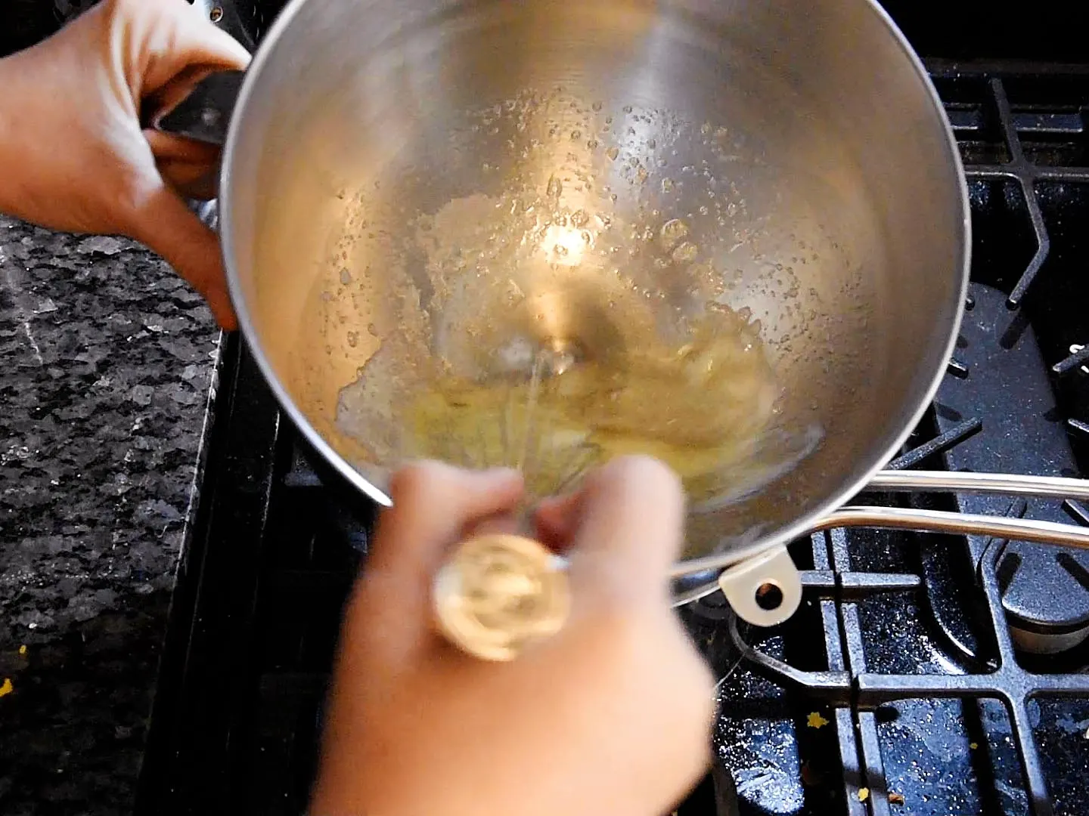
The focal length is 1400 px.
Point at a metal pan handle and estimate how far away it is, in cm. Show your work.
Position in the image: (195, 106)
Endpoints: (141, 122), (237, 94)
Size in the image = √((237 − 141)² + (122 − 94)²) = 100 px
Actual size ≈ 3.3 cm
Depth = focal length × actual size ÷ size in the image = 1400 × 3.3 ÷ 100 = 46.2 cm
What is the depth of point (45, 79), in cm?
47.4
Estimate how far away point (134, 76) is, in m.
0.477
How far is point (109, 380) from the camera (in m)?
0.526
